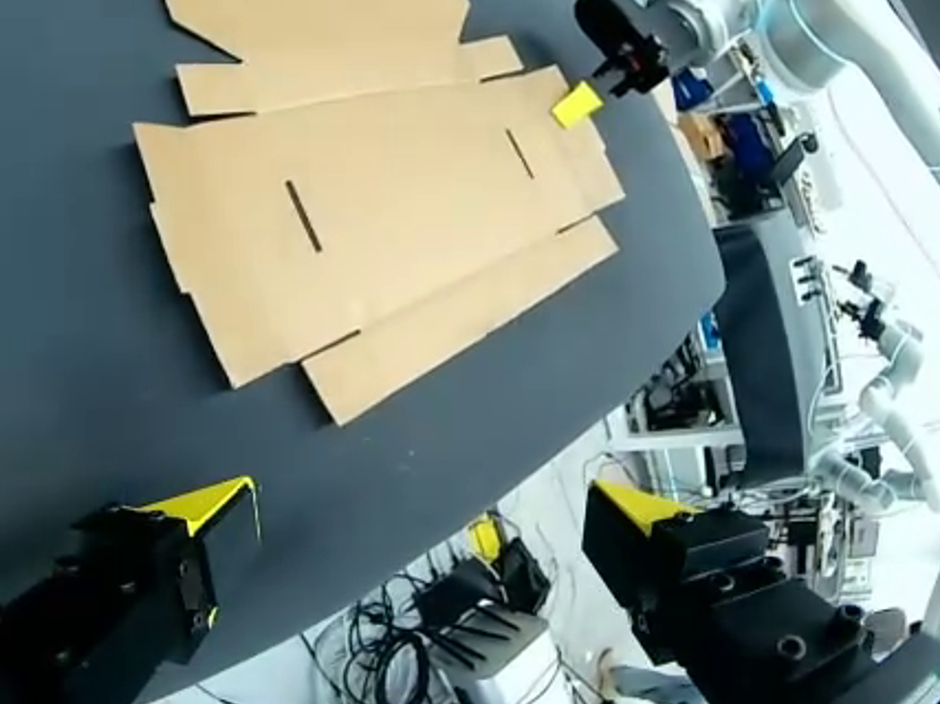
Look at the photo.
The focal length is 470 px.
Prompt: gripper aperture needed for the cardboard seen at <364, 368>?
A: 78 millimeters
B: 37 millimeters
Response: B

